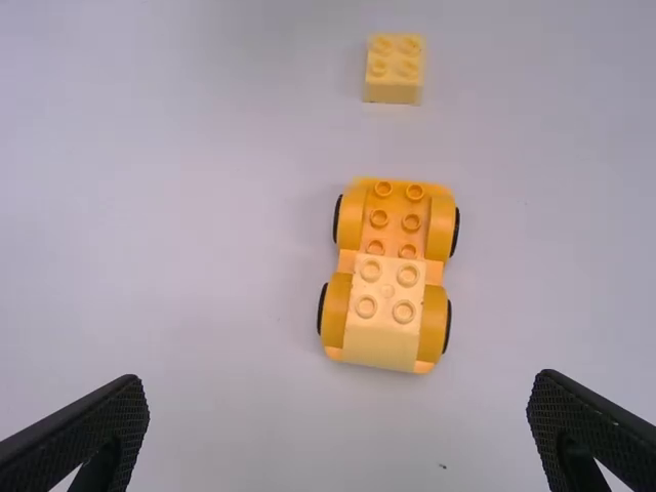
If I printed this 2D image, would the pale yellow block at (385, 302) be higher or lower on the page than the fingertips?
In the 2D image, the pale yellow block at (385, 302) appears higher than the fingertips.
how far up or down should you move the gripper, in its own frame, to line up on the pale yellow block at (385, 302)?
It's 2.3 centimetres down.
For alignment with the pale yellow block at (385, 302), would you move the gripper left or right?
From what I can see, right.
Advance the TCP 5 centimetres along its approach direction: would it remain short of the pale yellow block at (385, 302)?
yes
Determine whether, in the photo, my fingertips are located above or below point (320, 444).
In the photo, the fingertips are above point (320, 444).
